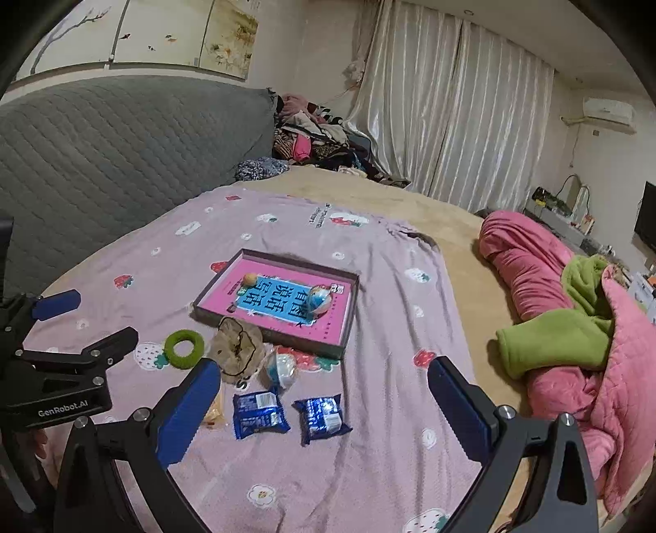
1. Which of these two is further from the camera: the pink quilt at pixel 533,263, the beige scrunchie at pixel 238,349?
The pink quilt.
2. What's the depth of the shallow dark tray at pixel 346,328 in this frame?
48.2 cm.
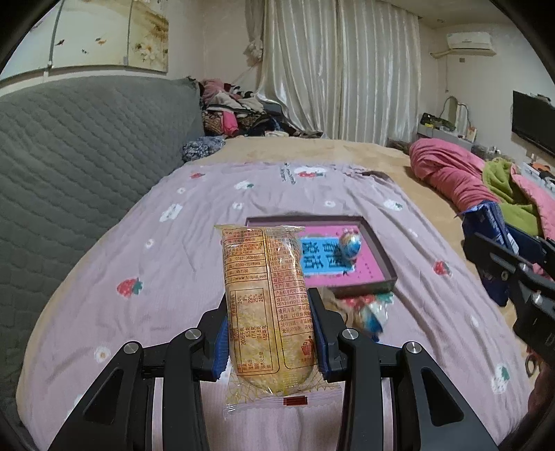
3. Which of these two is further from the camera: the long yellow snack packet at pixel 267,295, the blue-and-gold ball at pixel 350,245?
The blue-and-gold ball.
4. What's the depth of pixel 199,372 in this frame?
6.1 cm.
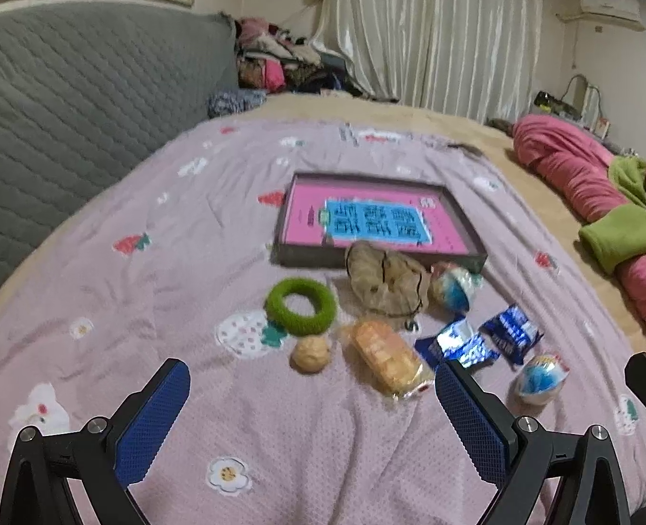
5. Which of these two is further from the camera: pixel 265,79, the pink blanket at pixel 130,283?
Pixel 265,79.
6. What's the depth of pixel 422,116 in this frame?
130.0 cm.
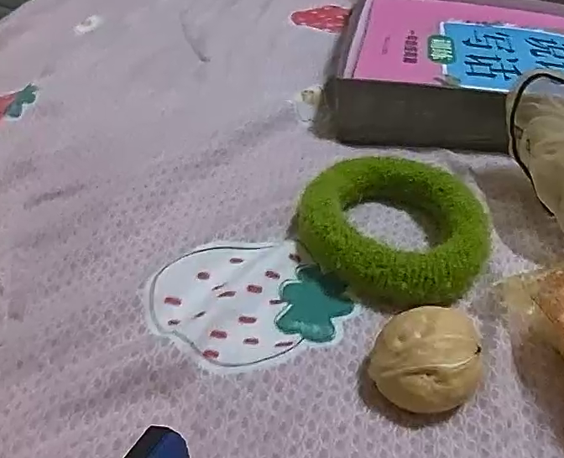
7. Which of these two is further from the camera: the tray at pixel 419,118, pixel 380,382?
The tray at pixel 419,118.
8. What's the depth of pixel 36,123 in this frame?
29.0 cm.
